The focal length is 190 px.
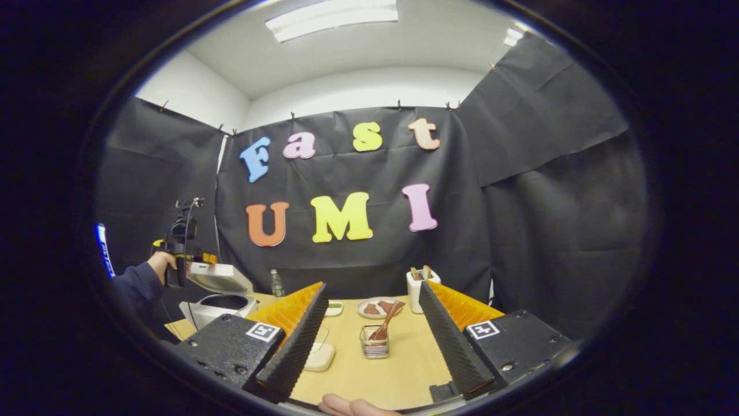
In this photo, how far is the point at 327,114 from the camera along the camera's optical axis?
3.752 feet

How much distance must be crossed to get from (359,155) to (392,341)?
1099mm

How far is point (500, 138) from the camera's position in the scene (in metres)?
0.746

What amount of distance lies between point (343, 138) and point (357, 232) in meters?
0.694

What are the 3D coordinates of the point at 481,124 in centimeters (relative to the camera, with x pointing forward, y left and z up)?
(87.8, -70.1, 62.3)

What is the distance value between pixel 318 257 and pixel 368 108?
1.190 metres

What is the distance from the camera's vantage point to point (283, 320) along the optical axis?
84 millimetres

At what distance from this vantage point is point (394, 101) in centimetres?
119.2

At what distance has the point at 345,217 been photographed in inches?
41.44

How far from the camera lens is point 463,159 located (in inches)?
41.17

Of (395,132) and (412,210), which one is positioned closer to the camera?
(412,210)

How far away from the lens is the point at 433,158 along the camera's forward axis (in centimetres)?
106.6

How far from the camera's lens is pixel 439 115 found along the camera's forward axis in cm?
112.2

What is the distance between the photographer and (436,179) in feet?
3.385

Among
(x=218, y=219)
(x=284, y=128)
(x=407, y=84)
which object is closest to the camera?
(x=218, y=219)

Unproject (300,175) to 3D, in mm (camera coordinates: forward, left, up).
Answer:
(1089, 437, 257)

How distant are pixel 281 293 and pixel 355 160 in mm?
960

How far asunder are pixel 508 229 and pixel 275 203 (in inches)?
54.39

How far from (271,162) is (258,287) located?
94.8 centimetres

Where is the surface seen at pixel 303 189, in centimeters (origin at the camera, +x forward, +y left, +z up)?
(107.5, 40.3, 15.3)

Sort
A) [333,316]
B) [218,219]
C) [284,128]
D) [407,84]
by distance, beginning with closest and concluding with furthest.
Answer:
[333,316]
[218,219]
[284,128]
[407,84]

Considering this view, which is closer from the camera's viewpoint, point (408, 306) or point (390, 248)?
point (408, 306)
